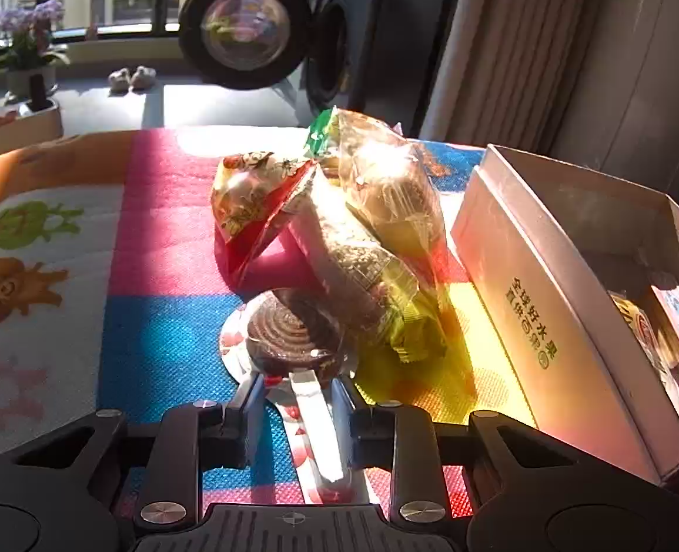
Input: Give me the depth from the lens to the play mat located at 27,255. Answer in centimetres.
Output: roughly 19.4 centimeters
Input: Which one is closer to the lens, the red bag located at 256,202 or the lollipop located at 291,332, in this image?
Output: the lollipop
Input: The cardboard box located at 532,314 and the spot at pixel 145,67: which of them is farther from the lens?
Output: the spot at pixel 145,67
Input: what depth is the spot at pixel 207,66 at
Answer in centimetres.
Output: roughly 150.7 centimeters
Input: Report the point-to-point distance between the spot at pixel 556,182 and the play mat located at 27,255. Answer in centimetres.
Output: roughly 32.2 centimeters
